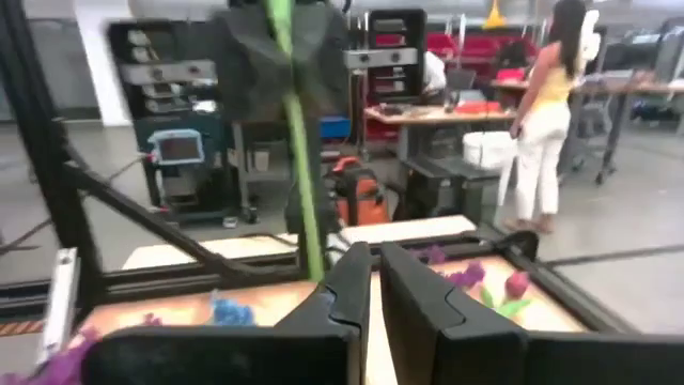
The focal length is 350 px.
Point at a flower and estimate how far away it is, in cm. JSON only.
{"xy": [518, 279], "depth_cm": 55.1}
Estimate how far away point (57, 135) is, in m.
0.463
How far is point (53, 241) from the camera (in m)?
2.492
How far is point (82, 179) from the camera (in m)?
0.486
